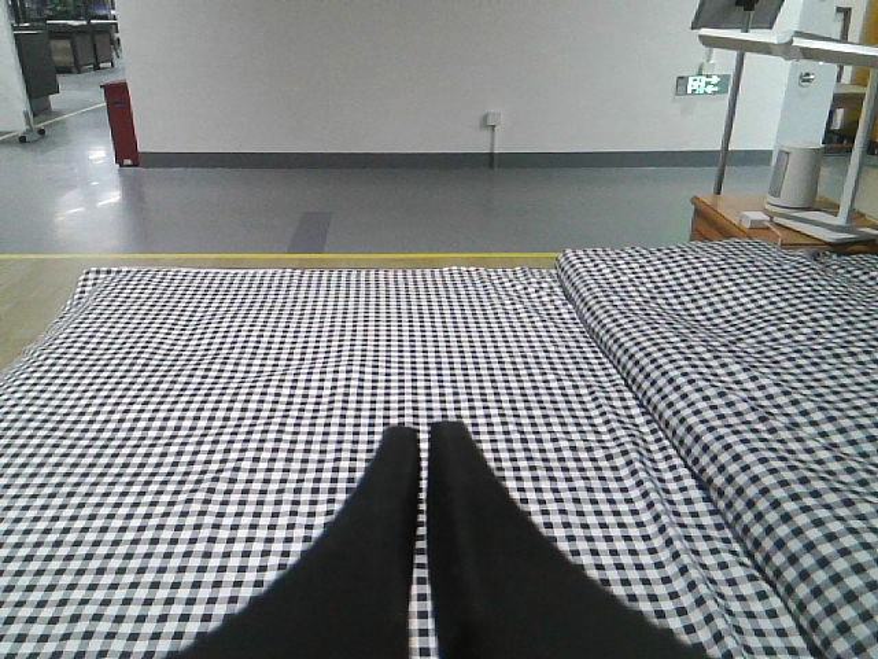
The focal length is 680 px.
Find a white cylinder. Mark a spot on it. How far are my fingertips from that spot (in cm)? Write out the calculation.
Where the fingertips would meet: pixel (424, 471), depth ≈ 12.0 cm
White cylinder: pixel (797, 165), depth ≈ 186.4 cm
Ahead = object depth - fingertip depth = 186.4 - 12.0 = 174.4 cm
Right of the fingertips ≈ 102.0 cm
Down from the fingertips ≈ -40.2 cm
Straight-line distance = √(ahead² + right² + down²) = √(174.4² + 102.0² + (-40.2)²) = 206.0 cm
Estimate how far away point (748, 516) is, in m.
0.724
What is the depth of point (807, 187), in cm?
188.0
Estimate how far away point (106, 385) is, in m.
1.051
